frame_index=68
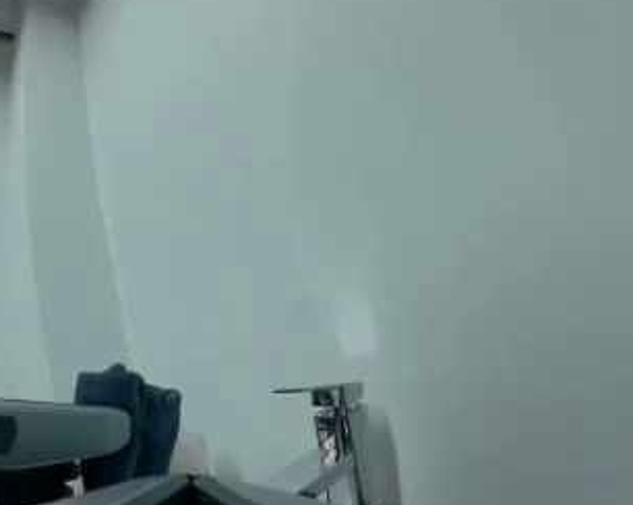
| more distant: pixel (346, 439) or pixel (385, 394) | pixel (385, 394) |
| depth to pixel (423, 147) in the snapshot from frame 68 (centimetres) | 34.5 |
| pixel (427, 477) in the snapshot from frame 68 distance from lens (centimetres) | 30.2 |
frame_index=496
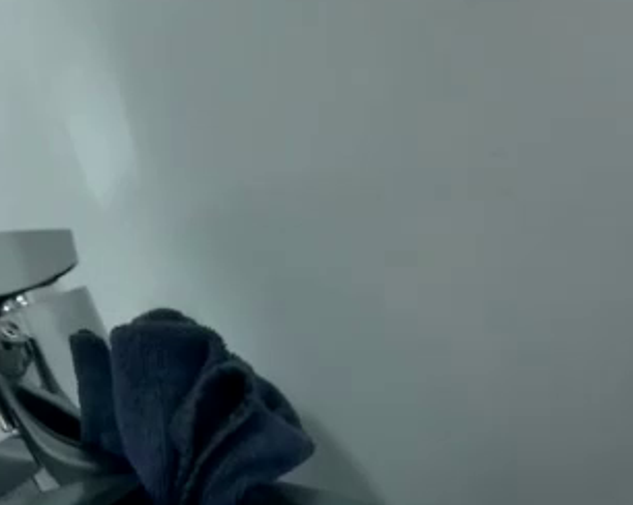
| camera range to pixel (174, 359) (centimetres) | 8.4 |
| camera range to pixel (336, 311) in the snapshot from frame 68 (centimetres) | 37.8 |
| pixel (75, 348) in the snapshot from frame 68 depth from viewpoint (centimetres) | 49.2 |
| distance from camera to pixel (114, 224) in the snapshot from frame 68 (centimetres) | 64.4 |
